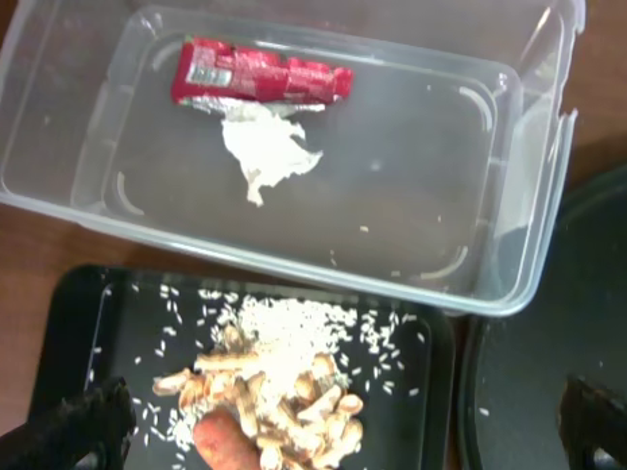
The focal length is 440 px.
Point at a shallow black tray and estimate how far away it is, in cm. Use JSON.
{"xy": [93, 324], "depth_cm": 33.0}
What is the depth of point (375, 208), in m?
0.33
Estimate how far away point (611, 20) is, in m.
0.34
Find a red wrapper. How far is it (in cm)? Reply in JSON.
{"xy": [264, 79], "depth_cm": 33.9}
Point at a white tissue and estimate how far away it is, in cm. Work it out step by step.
Position in the image: (266, 146)
Opposite edges: (235, 109), (285, 177)
Size in the image = sqrt((285 - 235)**2 + (177 - 109)**2) = 84 px
Physical size ~ 5.8 cm
Distance from the camera = focal length * physical size / size in the image = 440 * 5.8 / 84 = 30.4 cm
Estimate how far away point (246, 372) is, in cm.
31.2
